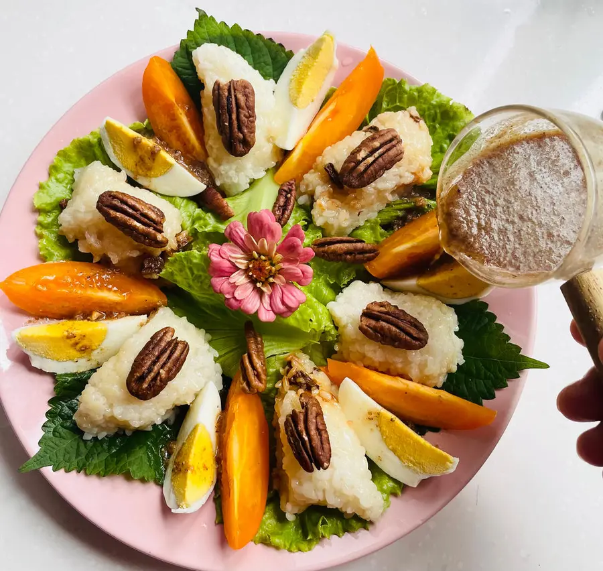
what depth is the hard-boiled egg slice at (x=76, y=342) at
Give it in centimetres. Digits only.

36.1

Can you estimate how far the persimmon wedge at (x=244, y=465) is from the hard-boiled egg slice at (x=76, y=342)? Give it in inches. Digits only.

3.4

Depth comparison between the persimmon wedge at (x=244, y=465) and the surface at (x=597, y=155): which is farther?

persimmon wedge at (x=244, y=465)

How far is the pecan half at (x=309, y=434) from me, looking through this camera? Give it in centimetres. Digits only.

34.7

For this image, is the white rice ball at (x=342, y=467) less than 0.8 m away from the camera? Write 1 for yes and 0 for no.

1

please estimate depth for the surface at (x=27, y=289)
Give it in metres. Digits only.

0.358

